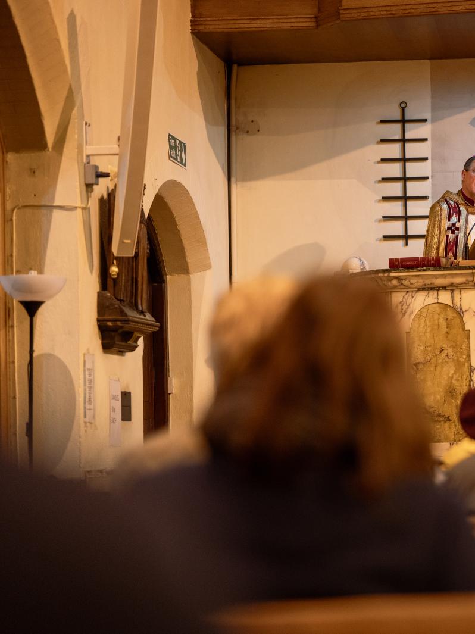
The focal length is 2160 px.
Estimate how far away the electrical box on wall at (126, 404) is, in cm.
1472.3
